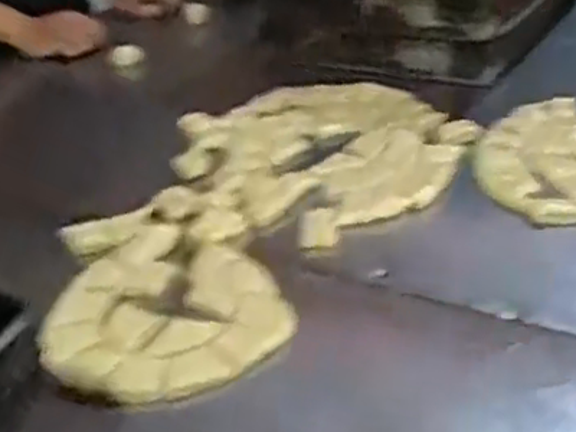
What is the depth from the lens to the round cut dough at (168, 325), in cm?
73.5
